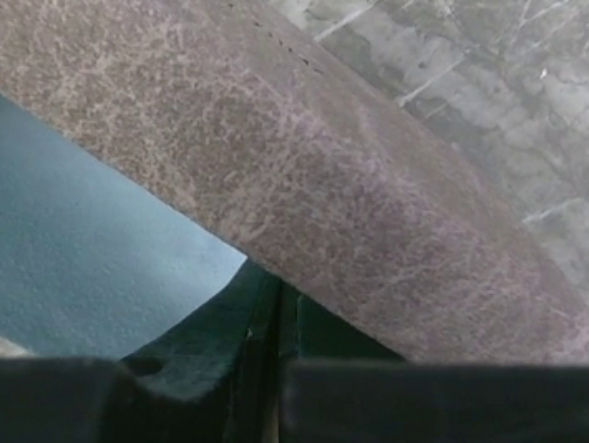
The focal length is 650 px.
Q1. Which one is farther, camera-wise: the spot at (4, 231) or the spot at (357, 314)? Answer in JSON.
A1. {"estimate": "spot at (4, 231)"}

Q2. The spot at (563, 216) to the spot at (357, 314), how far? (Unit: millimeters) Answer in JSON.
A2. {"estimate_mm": 101}

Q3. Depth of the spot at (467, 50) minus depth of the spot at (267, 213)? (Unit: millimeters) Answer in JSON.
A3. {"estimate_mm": 71}

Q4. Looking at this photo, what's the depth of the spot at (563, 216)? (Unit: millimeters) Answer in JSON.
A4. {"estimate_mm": 164}

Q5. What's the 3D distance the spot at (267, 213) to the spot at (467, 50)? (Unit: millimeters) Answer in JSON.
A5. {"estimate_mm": 91}

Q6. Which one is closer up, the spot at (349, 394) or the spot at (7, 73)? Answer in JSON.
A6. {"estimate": "spot at (349, 394)"}

